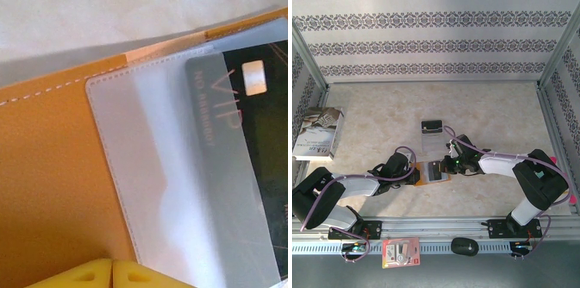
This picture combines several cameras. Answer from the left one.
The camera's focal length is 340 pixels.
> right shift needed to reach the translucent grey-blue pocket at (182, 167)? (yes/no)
Yes.
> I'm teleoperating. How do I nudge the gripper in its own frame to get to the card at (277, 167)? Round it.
6 cm right, 1 cm up, 4 cm forward.
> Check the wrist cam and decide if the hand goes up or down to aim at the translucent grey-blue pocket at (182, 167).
Up.
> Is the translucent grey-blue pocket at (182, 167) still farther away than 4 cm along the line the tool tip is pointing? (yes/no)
No.
